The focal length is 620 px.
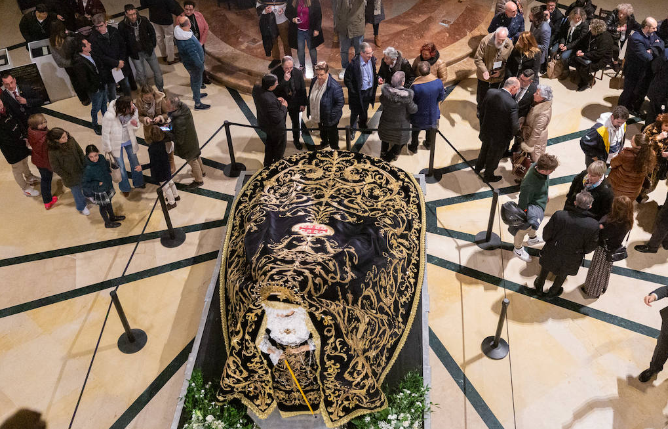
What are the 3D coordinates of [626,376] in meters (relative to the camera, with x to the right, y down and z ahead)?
(2.49, 1.37, 5.37)

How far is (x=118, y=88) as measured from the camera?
29.8ft

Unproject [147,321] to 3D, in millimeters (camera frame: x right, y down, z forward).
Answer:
(-1773, 1012, 5989)

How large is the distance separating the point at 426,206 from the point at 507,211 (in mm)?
1213

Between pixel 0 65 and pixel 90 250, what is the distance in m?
3.42

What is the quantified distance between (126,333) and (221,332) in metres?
0.93

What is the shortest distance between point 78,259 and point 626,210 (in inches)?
211

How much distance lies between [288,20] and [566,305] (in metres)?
5.30

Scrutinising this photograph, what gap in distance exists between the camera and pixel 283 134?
7078mm

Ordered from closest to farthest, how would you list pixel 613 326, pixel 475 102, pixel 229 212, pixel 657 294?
1. pixel 657 294
2. pixel 613 326
3. pixel 229 212
4. pixel 475 102

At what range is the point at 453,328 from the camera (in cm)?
580

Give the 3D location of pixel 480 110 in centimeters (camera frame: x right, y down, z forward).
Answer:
(183, -130, 775)

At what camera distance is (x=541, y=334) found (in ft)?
18.7

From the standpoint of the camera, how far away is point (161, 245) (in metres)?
6.73

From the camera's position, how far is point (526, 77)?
6.46m

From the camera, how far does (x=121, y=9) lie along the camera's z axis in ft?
37.4

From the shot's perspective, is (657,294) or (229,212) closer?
(657,294)

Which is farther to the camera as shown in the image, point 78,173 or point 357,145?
point 357,145

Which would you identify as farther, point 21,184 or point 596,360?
point 21,184

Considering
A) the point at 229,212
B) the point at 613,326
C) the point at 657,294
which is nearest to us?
the point at 657,294

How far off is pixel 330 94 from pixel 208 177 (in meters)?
1.85

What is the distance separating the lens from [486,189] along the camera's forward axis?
726 centimetres

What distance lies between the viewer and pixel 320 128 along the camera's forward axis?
23.7 feet
